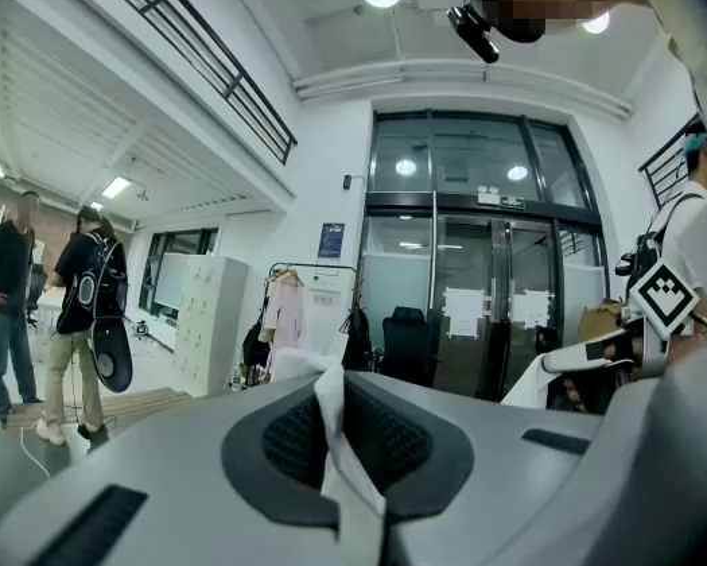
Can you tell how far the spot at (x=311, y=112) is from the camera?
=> about 300 centimetres
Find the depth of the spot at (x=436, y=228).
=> about 243 centimetres
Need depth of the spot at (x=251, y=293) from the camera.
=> about 264 centimetres
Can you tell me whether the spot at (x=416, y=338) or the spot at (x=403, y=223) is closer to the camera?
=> the spot at (x=416, y=338)
